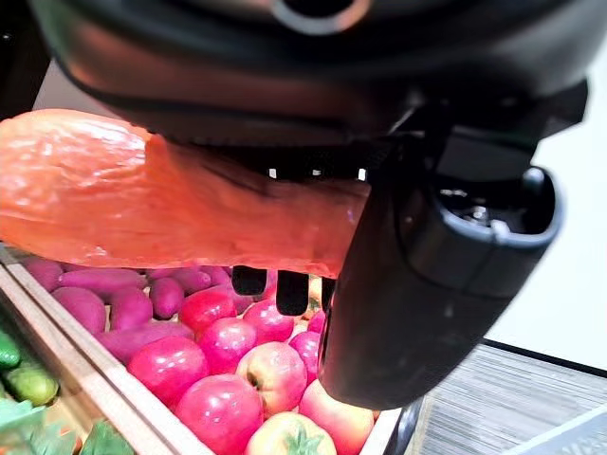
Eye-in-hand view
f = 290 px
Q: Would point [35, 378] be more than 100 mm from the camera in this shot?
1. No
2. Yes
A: 2
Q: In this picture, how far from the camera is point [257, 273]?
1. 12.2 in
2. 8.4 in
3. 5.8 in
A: 3
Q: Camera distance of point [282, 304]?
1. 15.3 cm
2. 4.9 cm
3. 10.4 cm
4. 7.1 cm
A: 1
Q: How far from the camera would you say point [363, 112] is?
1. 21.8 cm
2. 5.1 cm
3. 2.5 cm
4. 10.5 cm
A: 2
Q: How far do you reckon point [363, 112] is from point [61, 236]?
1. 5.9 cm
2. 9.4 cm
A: 2
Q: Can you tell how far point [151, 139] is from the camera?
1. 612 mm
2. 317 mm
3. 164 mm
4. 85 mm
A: 4
